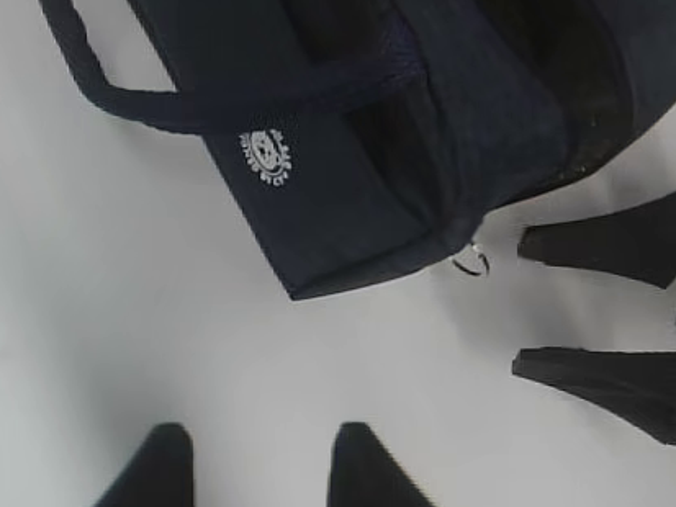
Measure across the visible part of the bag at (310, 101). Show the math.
Actual size ≈ 20.0 cm
Endpoints: (92, 101), (675, 101)
Size in pixels = 675 - 92 = 583 px
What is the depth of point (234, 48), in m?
0.326
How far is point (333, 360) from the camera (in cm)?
41.4
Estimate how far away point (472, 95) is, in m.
0.242
